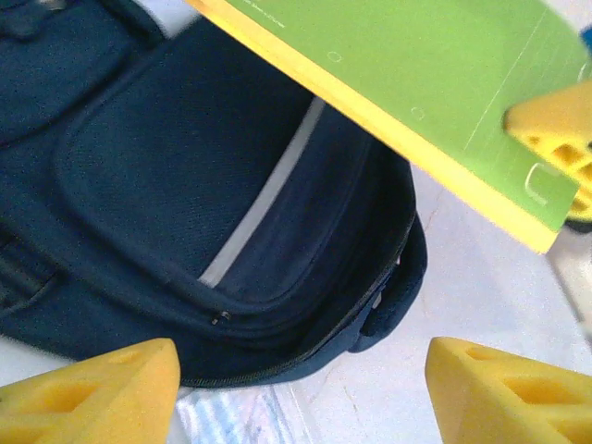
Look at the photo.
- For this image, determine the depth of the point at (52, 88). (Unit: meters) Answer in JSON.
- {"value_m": 0.180}
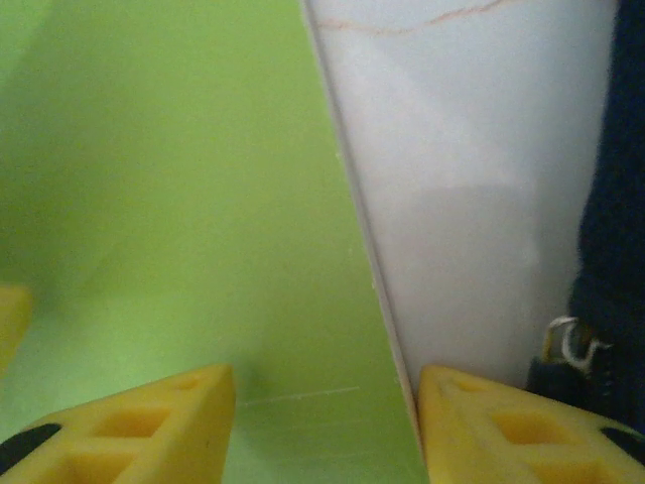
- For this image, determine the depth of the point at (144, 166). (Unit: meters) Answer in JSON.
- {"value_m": 0.110}
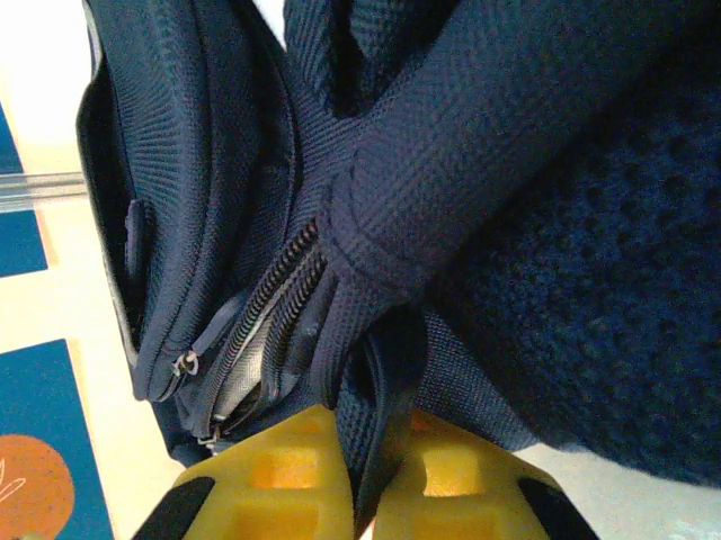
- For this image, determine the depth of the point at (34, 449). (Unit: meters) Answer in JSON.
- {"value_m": 0.590}
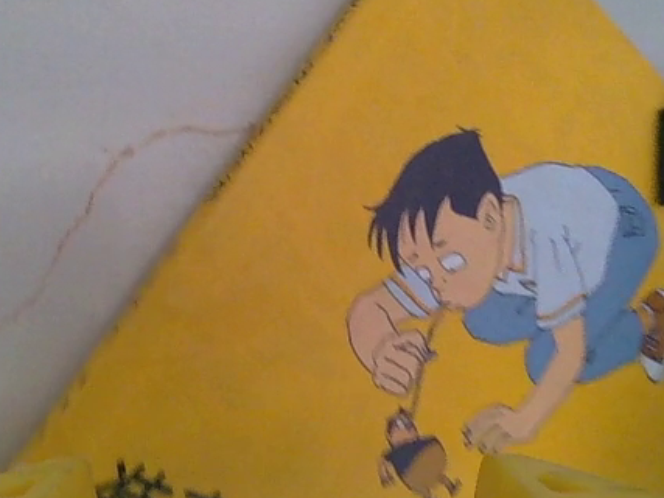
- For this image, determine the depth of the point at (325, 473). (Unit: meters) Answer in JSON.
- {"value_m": 0.127}
